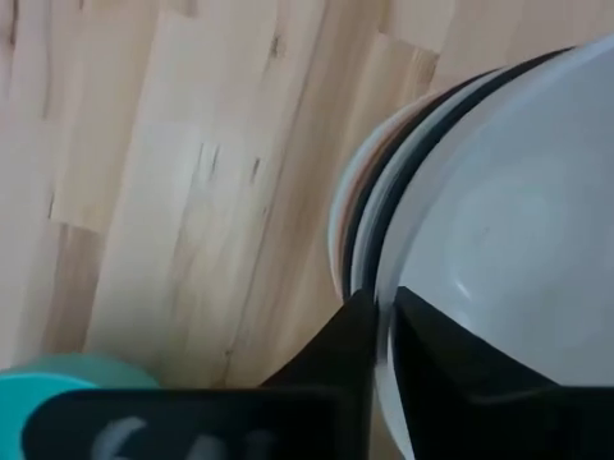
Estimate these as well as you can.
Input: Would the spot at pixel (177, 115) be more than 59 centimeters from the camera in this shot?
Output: No.
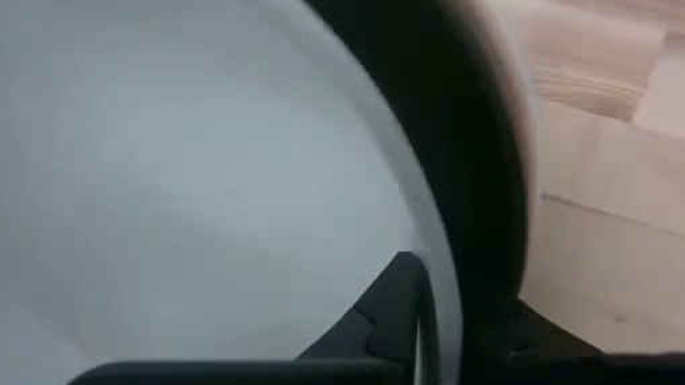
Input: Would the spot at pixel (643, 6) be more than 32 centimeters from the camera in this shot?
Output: No.
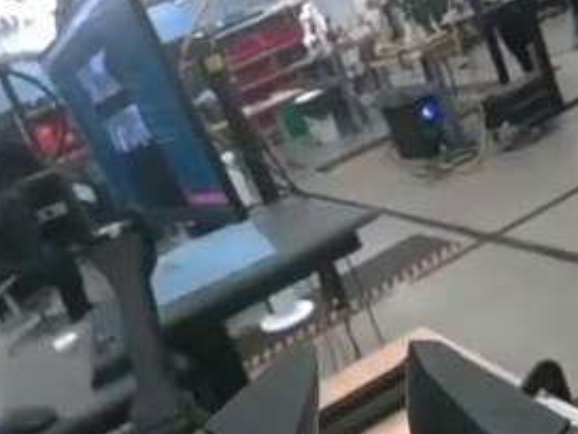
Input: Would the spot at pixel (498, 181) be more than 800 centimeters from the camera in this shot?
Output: No.
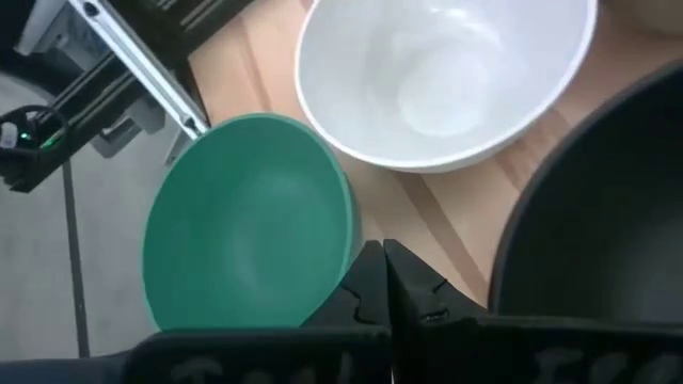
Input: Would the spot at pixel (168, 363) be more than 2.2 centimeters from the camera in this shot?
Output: Yes.
